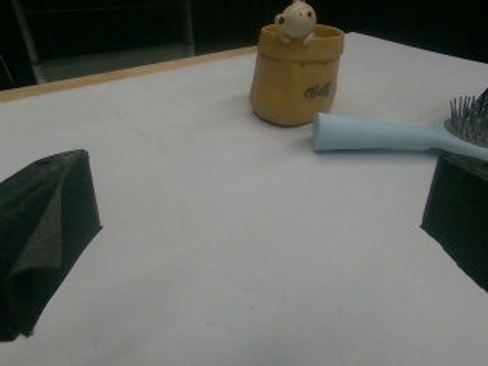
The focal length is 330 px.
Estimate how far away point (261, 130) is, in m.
0.299
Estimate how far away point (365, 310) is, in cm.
15.3
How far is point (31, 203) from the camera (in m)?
0.061
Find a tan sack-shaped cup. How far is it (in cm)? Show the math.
Position in the image: (292, 95)
Edge pixels: (286, 125), (301, 42)
Size in the image = √((301 - 286)² + (125 - 42)²) = 84 px
Physical size ≈ 7.0 cm
Distance from the camera = focal length × physical size / size in the image = 330 × 7.0 / 84 = 27.5 cm
